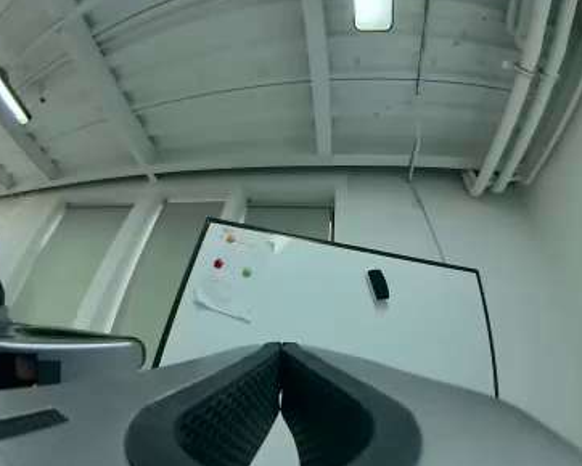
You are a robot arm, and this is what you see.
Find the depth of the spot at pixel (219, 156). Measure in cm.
It's roughly 201.6 cm from the lens.
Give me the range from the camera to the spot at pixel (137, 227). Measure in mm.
1982 mm.
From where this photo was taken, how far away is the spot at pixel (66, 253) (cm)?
About 219.7 cm from the camera.
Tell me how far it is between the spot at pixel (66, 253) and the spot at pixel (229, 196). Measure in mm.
2159 mm
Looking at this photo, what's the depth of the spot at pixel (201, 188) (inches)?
Close to 83.7 in.
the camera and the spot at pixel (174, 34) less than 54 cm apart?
No
